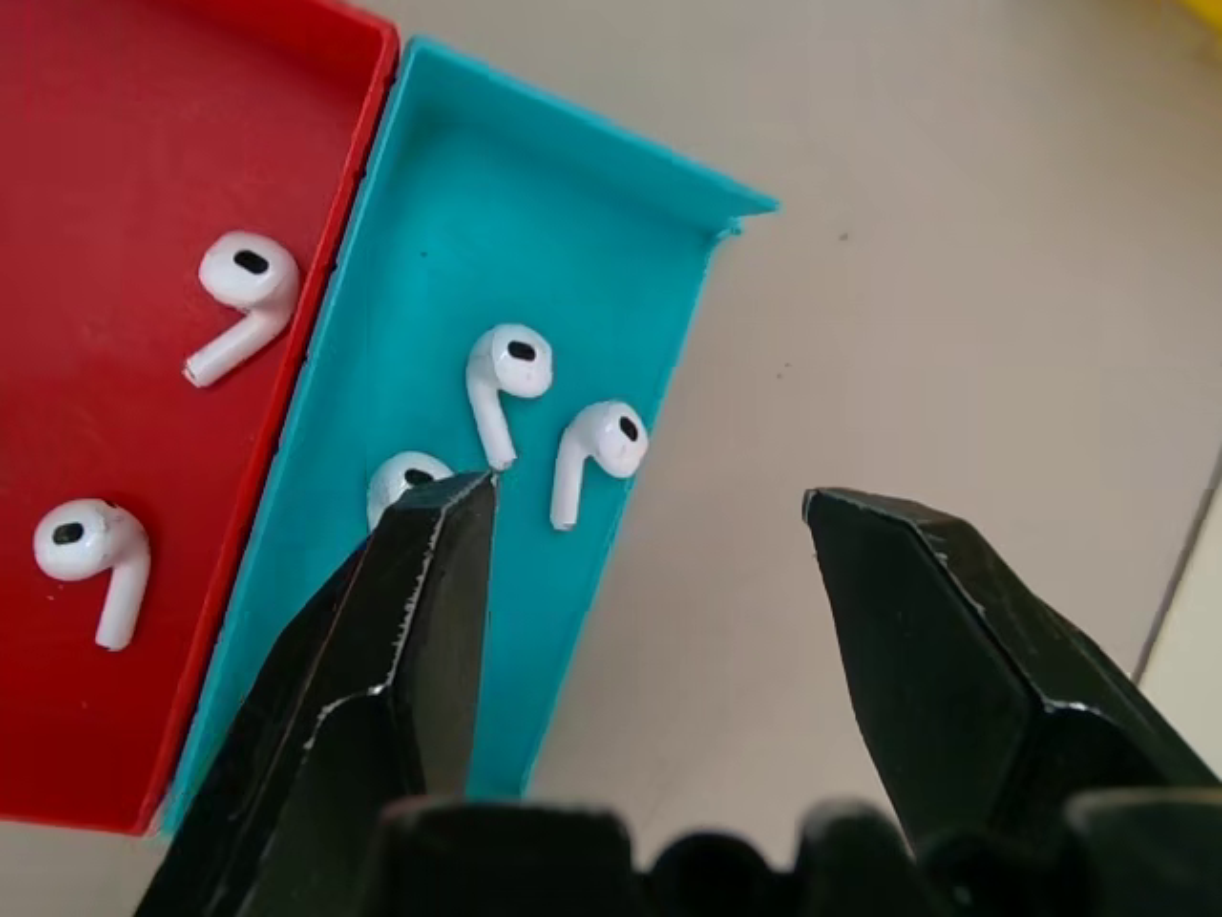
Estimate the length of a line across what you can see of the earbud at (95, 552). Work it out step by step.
Real size: about 2.4 cm
Edges: (59, 506), (139, 609)
Apparent size = sqrt((139 - 59)^2 + (609 - 506)^2) = 130 px
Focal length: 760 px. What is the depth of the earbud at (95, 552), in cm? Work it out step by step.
Distance = focal length * real size / apparent size = 760 * 2.4 / 130 = 14.0 cm
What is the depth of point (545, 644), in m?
0.17
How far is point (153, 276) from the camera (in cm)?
14.4
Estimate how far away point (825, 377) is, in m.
0.19
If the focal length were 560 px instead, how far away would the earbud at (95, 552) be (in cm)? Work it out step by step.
Distance = focal length * real size / apparent size = 560 * 2.4 / 130 = 10.3 cm
